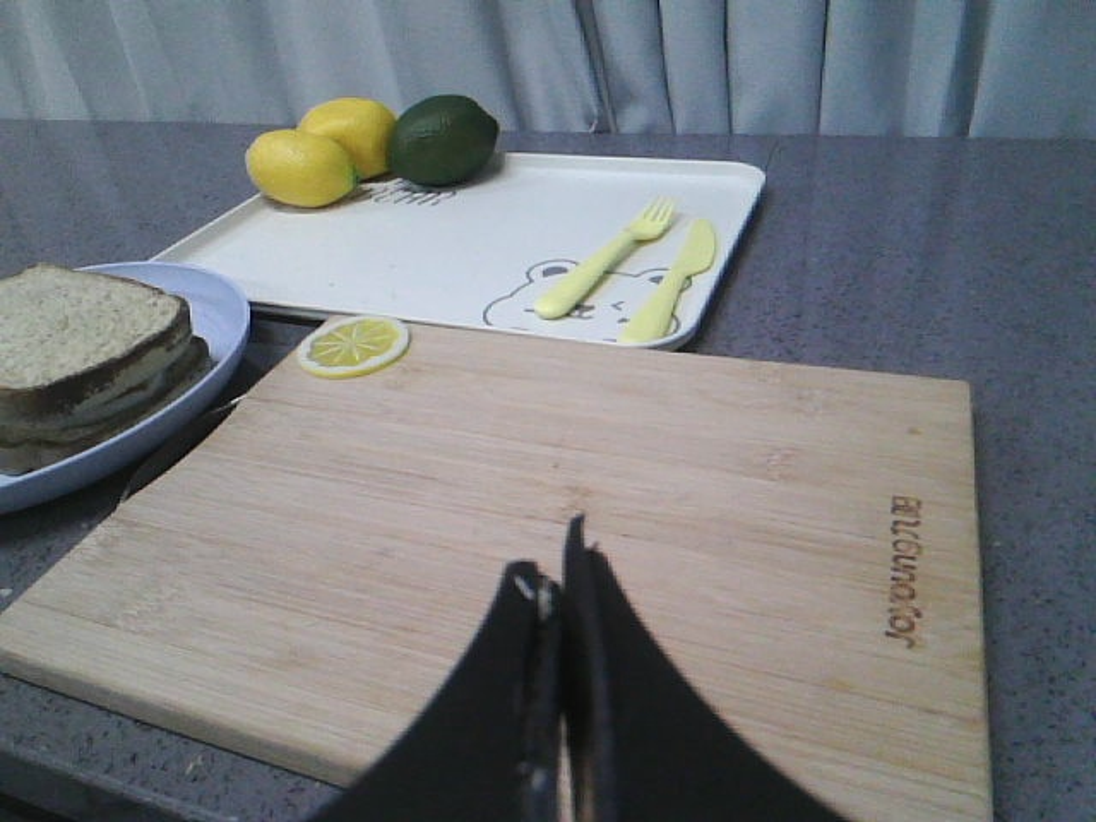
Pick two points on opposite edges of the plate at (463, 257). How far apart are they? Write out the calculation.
Physical span ~ 38.0 cm
Edges: (195, 231), (731, 256)
Span in the image = sqrt((731 - 195)**2 + (256 - 231)**2) = 537 px
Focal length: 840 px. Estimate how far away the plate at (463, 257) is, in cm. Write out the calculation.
Depth = focal length * physical span / span in the image = 840 * 38.0 / 537 = 59.4 cm
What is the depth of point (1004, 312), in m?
0.449
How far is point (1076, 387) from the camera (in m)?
0.390
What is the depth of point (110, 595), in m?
0.315
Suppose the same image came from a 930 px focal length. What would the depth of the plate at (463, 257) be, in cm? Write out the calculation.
Depth = focal length * physical span / span in the image = 930 * 38.0 / 537 = 65.8 cm
